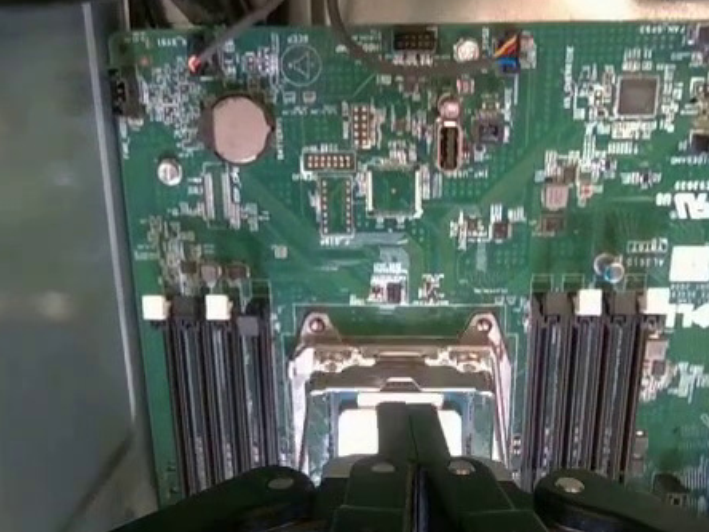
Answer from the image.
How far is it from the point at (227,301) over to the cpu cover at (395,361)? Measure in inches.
2.3 inches
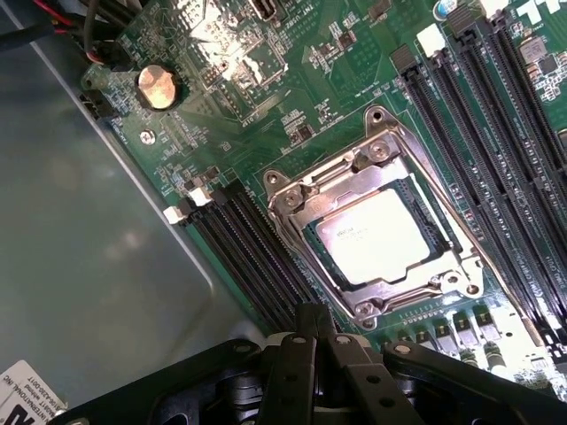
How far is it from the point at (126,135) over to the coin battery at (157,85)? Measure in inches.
1.5 inches
